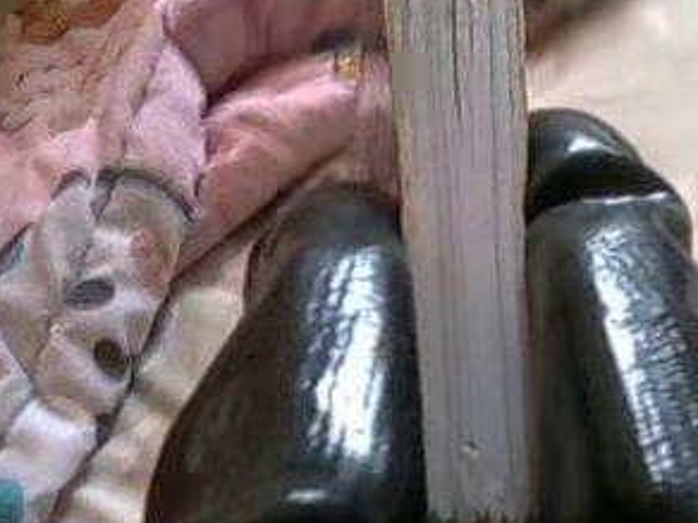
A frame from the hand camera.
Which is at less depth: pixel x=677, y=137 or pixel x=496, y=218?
pixel x=496, y=218

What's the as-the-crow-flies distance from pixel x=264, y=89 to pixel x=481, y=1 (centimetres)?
50.8

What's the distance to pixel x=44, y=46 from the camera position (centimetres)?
82.7

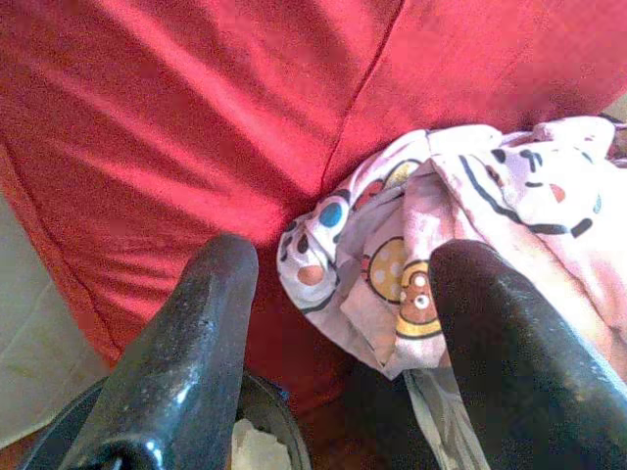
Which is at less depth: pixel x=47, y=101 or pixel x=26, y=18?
pixel x=26, y=18

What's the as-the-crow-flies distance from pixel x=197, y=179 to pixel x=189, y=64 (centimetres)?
10.3

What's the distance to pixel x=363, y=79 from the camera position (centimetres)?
32.4

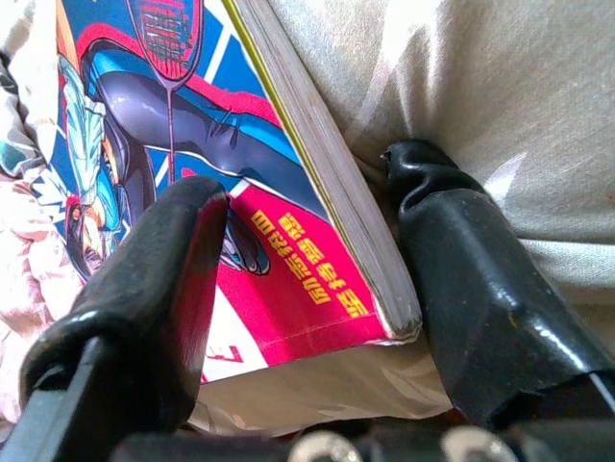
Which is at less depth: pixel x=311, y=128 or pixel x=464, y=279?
pixel x=464, y=279

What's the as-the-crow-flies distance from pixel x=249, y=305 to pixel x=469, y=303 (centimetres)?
6.7

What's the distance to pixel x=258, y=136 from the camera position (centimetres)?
9.0

